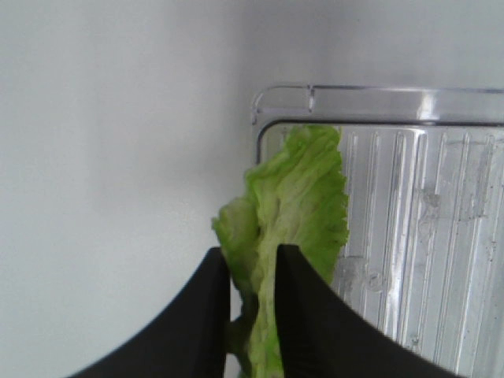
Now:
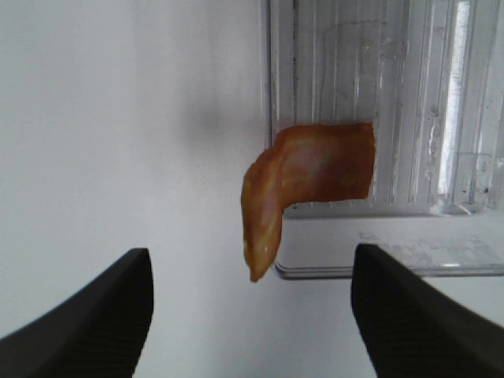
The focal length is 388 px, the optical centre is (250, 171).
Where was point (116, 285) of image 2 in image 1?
on the gripper
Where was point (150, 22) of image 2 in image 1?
[131, 249]
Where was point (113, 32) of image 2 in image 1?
[92, 258]
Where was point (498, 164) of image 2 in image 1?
out of view
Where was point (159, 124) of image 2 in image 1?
hidden
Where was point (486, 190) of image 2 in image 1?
out of view
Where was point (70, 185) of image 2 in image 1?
out of view
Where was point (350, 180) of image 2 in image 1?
out of view
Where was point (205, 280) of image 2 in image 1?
out of view
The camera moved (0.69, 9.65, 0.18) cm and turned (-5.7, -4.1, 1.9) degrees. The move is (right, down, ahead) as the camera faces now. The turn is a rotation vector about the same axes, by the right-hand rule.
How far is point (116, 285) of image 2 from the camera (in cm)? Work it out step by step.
In image 1: it moves with the camera, so can't triangulate
Depth by eye ≈ 9.3 cm
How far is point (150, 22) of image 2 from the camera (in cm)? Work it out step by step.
In image 1: (131, 249)
Lens distortion: small
With the camera's turn undone = (131, 249) rotated by (5.7, 4.1, -1.9) degrees = (164, 212)
Shift in y = 212 - 22 = 190 px
Pixels from centre = 212 - 171 = 41 px
Depth = (focal length * move down - pixels from centre * move ahead) / shift = (388 * 9.65 - 41 * 0.18) / 190 = (3744.2 - 7.38) / 190 = 3736.82 / 190 = 19.7 cm
